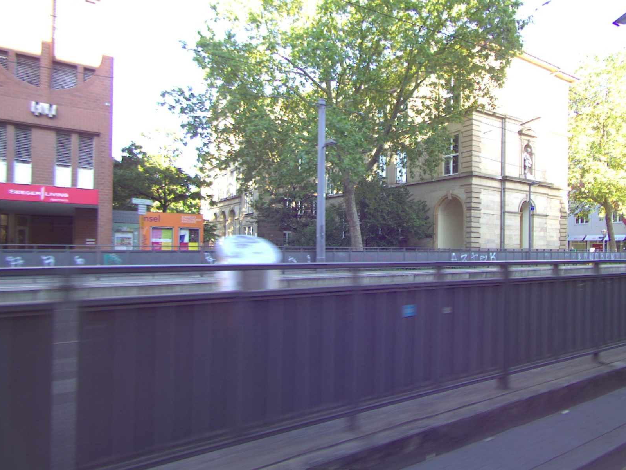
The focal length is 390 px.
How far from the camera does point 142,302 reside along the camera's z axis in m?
8.65

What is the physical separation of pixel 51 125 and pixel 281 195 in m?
17.7

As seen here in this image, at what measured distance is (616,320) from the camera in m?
3.87

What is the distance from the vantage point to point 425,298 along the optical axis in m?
9.54

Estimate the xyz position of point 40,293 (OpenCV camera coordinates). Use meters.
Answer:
(-5.90, 1.22, 8.63)

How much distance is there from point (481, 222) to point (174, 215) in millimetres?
21278

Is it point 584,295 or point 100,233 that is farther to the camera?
point 100,233

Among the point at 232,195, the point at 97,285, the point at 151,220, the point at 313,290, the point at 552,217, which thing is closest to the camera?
the point at 97,285

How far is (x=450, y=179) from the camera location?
93.9 feet

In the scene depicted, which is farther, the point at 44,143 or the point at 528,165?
the point at 528,165

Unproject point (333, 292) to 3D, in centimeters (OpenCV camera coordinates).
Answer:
(57, 152, 1063)

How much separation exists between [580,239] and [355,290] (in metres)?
59.9

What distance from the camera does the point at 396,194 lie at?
30067mm

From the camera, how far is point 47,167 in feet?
60.2

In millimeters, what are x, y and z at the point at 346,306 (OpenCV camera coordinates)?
(730, 1483, 8239)

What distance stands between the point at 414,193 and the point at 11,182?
25934mm

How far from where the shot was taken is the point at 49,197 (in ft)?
60.2

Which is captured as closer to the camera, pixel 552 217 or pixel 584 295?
pixel 584 295

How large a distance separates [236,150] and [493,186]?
19171 mm

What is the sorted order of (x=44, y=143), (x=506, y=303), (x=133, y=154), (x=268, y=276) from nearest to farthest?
(x=268, y=276) → (x=506, y=303) → (x=44, y=143) → (x=133, y=154)

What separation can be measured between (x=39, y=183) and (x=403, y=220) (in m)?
21.3

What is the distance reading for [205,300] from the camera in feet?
30.0

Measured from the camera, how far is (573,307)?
3.51 m
